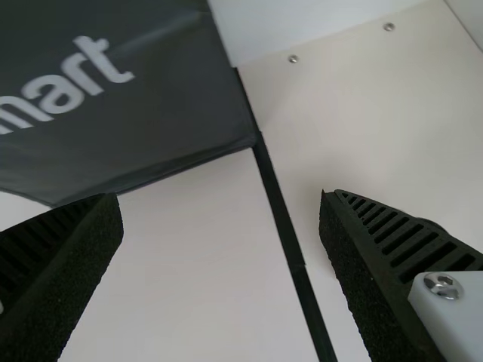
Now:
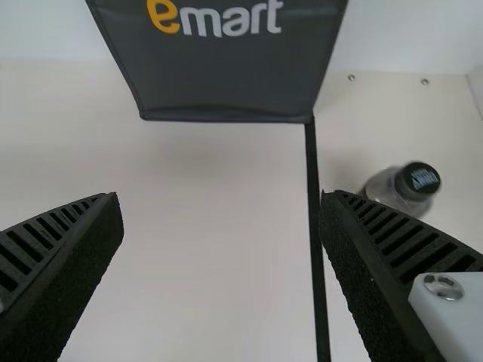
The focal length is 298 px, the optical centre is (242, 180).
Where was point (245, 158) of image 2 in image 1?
[191, 223]
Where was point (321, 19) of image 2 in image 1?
[183, 34]
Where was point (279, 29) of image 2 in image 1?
[130, 74]
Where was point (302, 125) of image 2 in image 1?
[248, 149]
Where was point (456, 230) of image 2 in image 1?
out of view
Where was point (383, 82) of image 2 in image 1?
[335, 48]
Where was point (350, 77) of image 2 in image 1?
[291, 58]
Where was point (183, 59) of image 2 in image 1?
[36, 155]
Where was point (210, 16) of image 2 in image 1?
[9, 104]
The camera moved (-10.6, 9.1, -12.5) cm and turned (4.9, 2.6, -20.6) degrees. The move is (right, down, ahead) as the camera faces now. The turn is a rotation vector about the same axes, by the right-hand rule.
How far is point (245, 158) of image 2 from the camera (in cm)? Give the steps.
Match in image 1: (191, 223)
Lens distortion: small
With the camera's turn undone = (191, 223) rotated by (-4.9, -2.6, 20.6) degrees = (160, 226)
Shift in x = 160 - 245 = -85 px
Pixels from centre = 160 - 242 = -82 px
Depth = (focal length · move right - pixels from centre · move ahead) / shift = (298 · (-10.6) - (-82) · (-12.5)) / (-85) = (-3158.8 - 1025) / (-85) = -4183.8 / (-85) = 49.2 cm
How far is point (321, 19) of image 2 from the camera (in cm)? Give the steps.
Match in image 1: (183, 34)
Lens distortion: small
With the camera's turn undone = (183, 34) rotated by (-4.9, -2.6, 20.6) degrees = (221, 50)
Shift in x = 221 - 321 = -100 px
Pixels from centre = 221 - 242 = -21 px
Depth = (focal length · move right - pixels from centre · move ahead) / shift = (298 · (-10.6) - (-21) · (-12.5)) / (-100) = (-3158.8 - 262.5) / (-100) = -3421.3 / (-100) = 34.2 cm
